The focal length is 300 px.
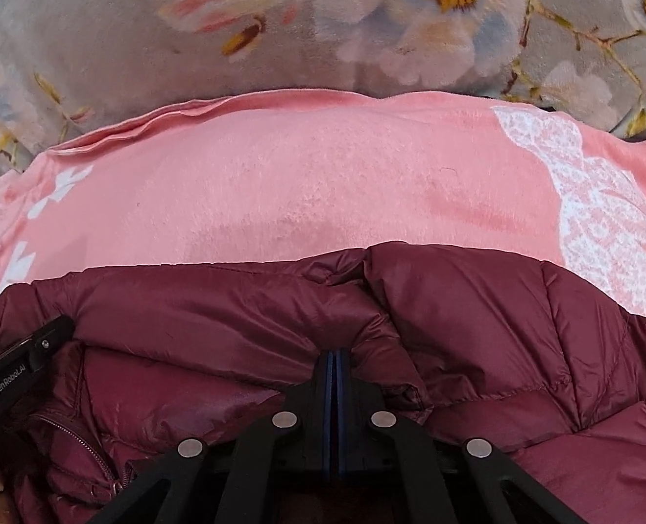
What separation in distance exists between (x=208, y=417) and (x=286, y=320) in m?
0.051

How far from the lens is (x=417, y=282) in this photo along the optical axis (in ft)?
0.374

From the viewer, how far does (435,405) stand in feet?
0.303

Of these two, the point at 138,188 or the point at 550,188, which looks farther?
the point at 138,188

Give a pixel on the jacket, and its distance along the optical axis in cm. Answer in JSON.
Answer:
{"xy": [533, 349], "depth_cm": 9.2}

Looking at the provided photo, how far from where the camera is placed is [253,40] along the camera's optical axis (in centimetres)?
22.6

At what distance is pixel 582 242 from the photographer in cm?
14.8

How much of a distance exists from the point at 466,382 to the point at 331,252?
0.081 metres

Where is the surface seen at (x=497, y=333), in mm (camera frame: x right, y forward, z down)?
(65, 98, 26)

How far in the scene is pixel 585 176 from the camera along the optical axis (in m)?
0.186

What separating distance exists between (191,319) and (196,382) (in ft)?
0.094

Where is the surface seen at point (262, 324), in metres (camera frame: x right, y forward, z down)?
(-0.025, 0.122, 0.025)

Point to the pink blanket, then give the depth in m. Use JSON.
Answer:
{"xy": [288, 192], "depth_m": 0.183}

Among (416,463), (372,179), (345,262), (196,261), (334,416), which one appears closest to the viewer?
(416,463)

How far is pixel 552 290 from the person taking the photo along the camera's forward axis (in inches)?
4.16

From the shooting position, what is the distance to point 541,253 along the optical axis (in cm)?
14.5

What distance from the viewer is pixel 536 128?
9.06 inches

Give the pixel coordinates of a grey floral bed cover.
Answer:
(239, 31)

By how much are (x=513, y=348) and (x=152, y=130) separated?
398mm

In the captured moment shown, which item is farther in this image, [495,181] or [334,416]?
[495,181]
